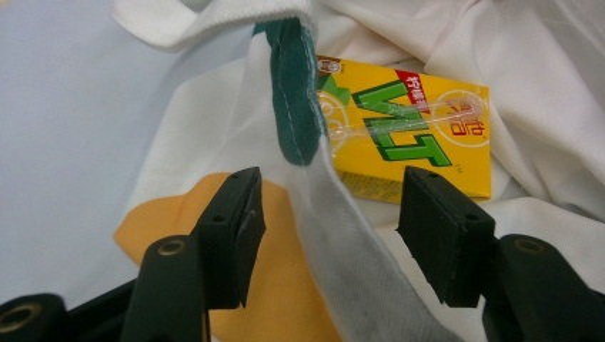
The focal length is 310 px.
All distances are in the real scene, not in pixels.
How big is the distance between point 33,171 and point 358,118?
187 millimetres

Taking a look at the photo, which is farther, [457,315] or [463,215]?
[457,315]

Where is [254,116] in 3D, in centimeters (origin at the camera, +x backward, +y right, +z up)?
(-17.4, -2.7, 3.1)

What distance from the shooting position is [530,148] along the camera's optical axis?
0.174 m

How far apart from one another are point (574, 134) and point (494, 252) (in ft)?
0.432

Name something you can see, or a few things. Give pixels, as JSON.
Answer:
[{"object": "white bag strap", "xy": [343, 235]}]

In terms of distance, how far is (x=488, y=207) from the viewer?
0.178 m

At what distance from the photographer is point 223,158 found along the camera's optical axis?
170 mm

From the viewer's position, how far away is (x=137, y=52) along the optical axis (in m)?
0.207

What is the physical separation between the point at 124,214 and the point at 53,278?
46 mm

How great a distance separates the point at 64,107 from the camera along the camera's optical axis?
0.192 meters

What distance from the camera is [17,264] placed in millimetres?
162

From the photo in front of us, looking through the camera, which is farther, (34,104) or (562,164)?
(34,104)

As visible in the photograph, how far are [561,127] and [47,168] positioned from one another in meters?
0.283

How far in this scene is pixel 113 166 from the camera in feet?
0.597

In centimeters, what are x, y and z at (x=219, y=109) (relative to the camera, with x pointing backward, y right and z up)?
(-17.4, -4.7, 3.5)

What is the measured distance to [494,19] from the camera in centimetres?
20.7
